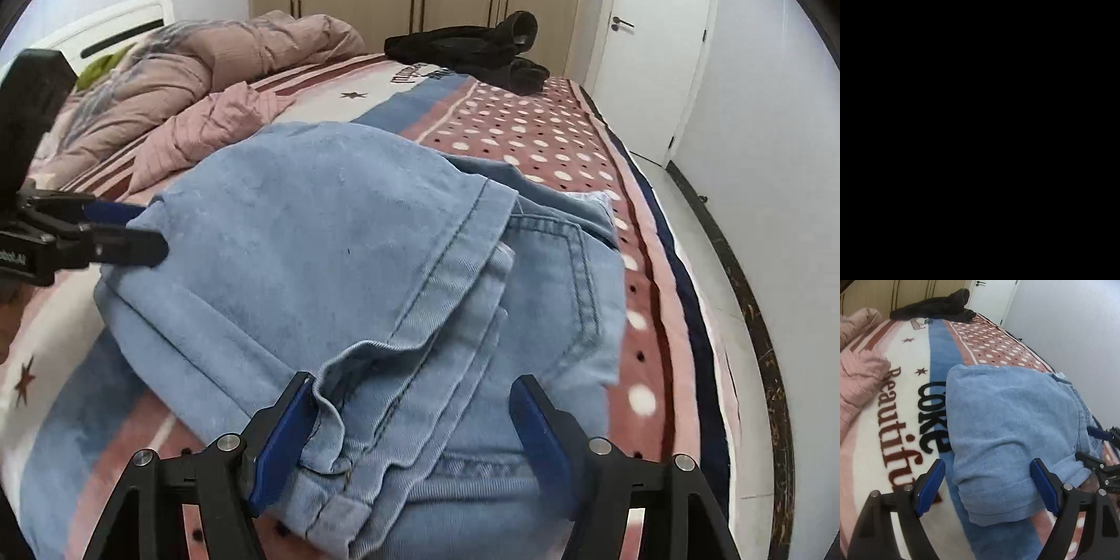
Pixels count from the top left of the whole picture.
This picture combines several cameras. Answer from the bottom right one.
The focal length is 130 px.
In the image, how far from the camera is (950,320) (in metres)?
0.52

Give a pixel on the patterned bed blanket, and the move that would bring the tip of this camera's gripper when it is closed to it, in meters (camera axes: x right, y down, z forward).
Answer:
(899, 413), offset (-0.133, -0.050, 0.047)

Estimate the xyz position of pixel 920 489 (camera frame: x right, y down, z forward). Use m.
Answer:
(-0.040, 0.045, 0.071)

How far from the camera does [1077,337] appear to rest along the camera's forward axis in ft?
3.19

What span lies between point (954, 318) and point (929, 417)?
1.985ft

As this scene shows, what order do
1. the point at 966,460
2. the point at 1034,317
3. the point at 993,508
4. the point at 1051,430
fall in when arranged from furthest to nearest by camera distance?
the point at 1034,317 → the point at 1051,430 → the point at 966,460 → the point at 993,508

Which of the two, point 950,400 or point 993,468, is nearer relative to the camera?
point 993,468

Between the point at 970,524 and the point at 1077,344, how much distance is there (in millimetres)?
1747

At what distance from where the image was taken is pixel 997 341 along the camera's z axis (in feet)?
1.37

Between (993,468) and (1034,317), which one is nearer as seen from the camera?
(993,468)

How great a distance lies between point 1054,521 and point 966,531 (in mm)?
117

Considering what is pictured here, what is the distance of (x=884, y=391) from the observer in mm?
196

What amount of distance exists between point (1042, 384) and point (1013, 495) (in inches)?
5.61

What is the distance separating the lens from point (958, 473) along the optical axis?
0.374 feet

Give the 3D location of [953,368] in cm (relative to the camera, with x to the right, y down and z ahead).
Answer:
(-3.7, -7.0, 16.7)

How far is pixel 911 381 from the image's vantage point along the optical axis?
221mm

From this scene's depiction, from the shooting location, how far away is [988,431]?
11.8cm

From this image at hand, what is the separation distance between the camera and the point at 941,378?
0.24 metres
